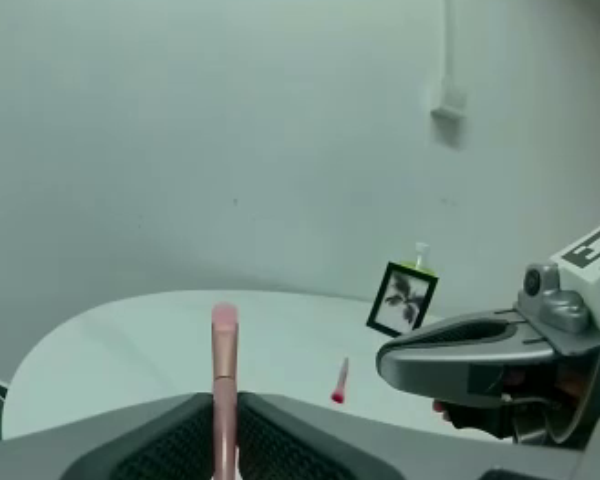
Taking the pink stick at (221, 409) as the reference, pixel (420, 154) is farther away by 659 mm.
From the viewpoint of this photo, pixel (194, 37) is 585 mm away.
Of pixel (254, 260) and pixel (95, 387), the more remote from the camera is pixel (254, 260).
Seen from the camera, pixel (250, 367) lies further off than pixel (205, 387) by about 74 mm.
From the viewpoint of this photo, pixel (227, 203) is 684 mm away.
